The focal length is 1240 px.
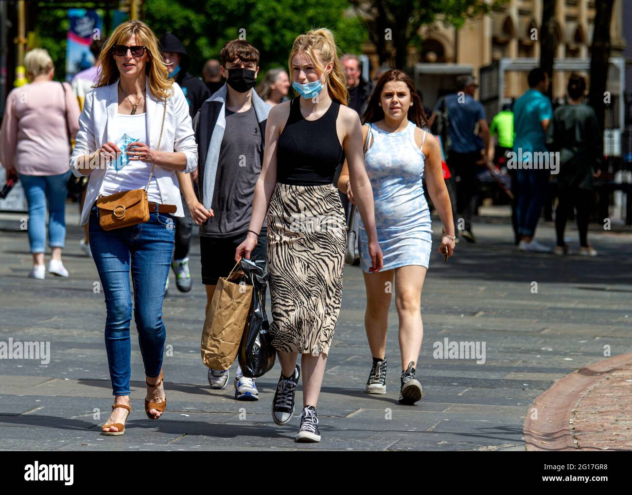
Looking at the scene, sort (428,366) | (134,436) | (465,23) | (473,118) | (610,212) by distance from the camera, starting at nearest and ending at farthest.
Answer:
(134,436), (428,366), (473,118), (610,212), (465,23)

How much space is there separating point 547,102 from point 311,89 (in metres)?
9.64

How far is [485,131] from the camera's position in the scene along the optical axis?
1662 cm

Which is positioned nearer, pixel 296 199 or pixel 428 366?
pixel 296 199

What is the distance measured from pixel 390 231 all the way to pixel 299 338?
145 cm

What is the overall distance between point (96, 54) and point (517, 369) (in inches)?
250

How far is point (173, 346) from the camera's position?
8172 millimetres

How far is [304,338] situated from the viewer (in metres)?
5.62

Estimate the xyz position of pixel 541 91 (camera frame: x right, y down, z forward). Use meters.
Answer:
(2.72, -1.88, 15.00)

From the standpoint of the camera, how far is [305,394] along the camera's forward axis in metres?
5.66

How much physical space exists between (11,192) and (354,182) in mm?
12138

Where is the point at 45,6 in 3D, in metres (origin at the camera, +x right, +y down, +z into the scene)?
(-4.36, -3.89, 20.06)

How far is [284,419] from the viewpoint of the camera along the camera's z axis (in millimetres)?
5664

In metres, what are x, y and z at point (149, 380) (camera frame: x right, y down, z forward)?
(-0.78, 0.62, 5.82)

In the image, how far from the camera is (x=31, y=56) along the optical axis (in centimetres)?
1141

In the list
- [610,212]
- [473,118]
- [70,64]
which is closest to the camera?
[473,118]

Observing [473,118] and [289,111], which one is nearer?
[289,111]

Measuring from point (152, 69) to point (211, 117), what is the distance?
1.06 metres

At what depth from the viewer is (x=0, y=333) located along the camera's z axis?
845cm

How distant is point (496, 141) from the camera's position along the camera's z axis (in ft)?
80.2

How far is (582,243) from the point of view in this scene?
1495 centimetres
